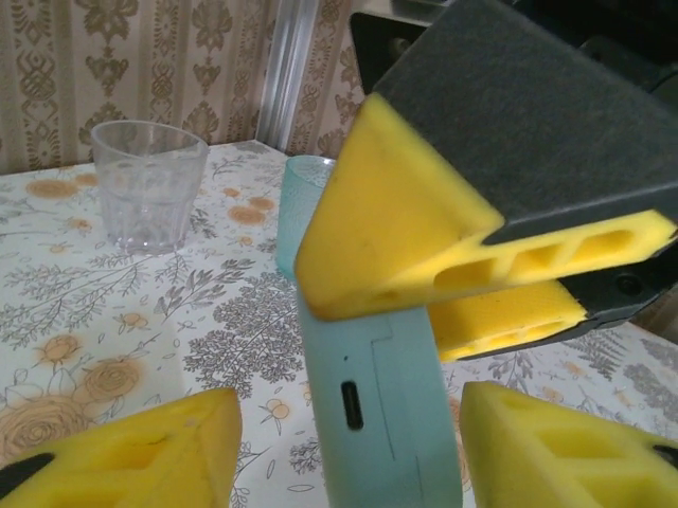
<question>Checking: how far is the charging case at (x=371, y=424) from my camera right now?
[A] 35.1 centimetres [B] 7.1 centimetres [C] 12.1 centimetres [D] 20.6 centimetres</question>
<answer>[B] 7.1 centimetres</answer>
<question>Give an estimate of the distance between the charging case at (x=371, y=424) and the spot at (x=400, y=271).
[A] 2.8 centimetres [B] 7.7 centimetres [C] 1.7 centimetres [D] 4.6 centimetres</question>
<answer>[A] 2.8 centimetres</answer>
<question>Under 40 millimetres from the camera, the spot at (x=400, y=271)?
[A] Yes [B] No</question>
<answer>[B] No</answer>
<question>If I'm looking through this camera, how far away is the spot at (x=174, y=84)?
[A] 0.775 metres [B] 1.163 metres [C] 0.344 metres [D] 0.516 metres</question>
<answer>[D] 0.516 metres</answer>
